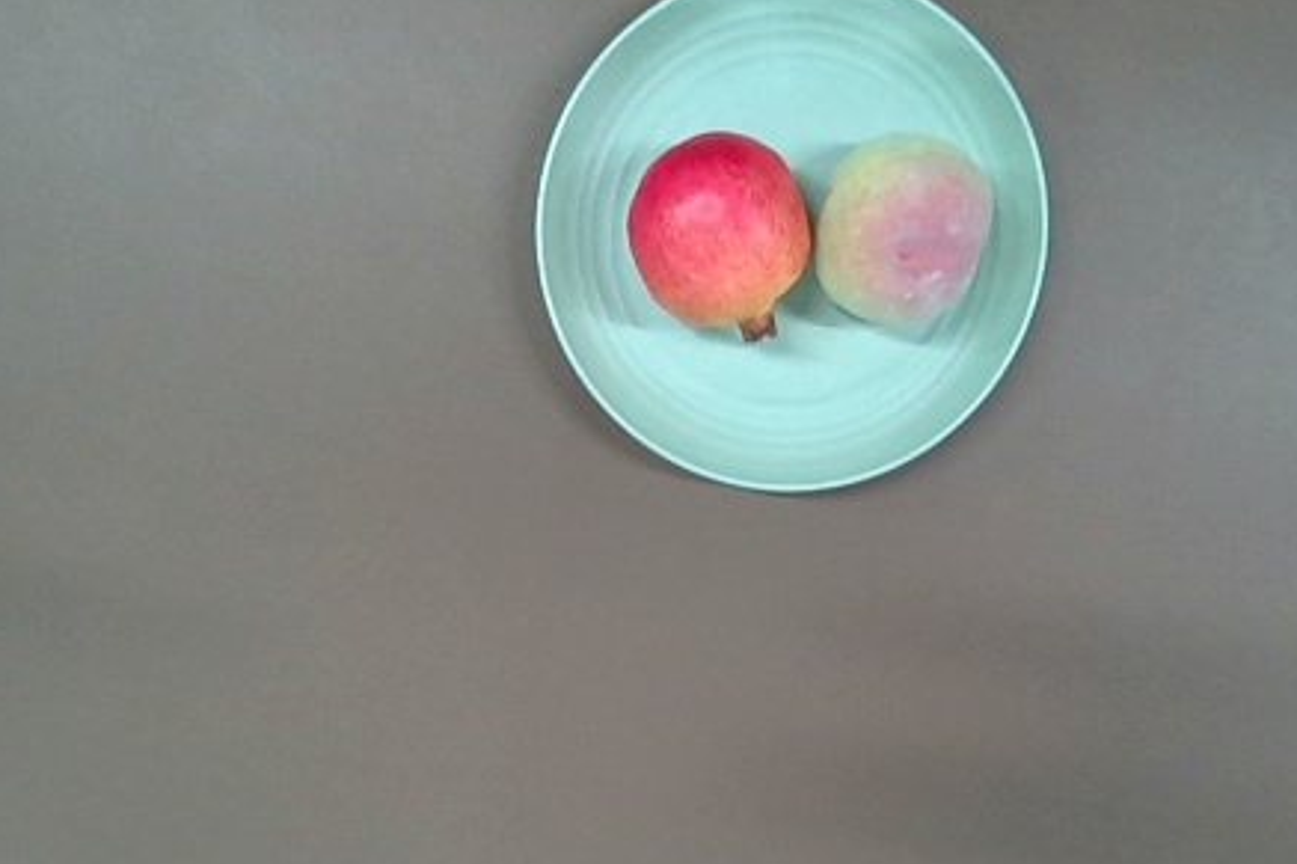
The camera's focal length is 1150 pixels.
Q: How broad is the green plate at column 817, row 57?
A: Looks like 8.9 in.
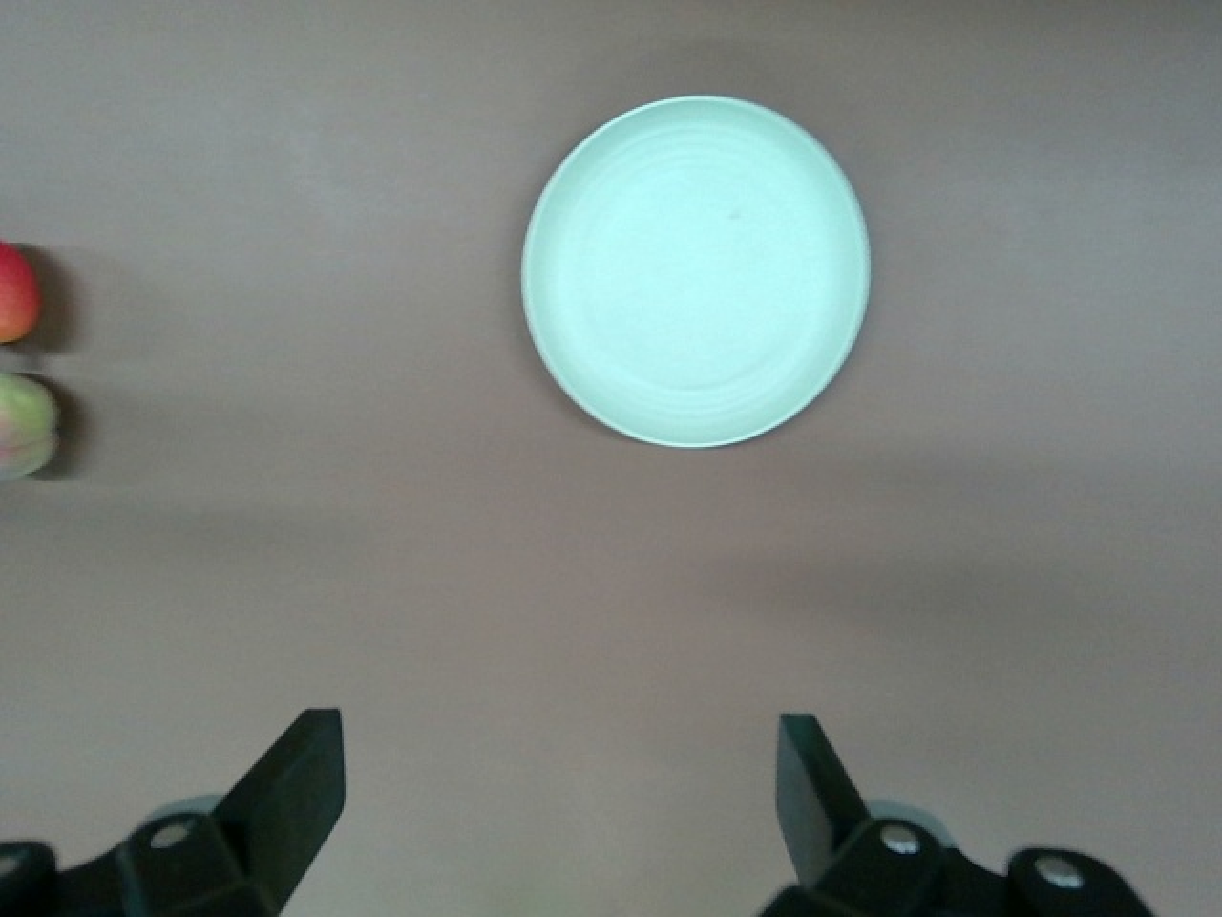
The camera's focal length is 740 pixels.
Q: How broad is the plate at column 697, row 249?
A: Looks like 9.0 in.
